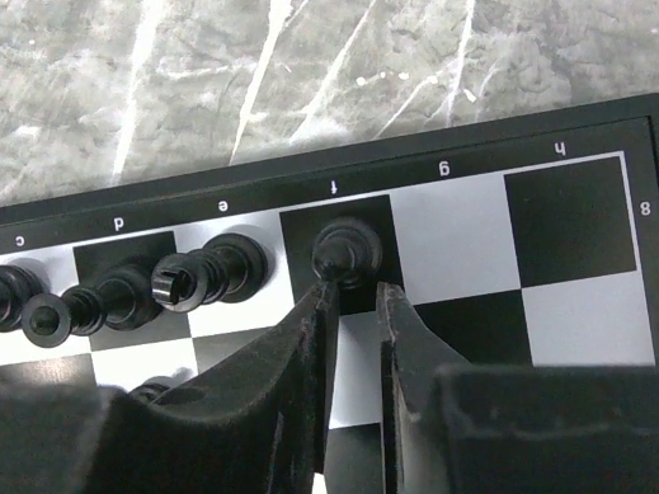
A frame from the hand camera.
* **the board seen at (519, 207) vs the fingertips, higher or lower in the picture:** higher
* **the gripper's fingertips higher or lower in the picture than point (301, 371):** higher
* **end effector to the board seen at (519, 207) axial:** 2.0 centimeters
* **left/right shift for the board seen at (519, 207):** right by 4.4 centimeters
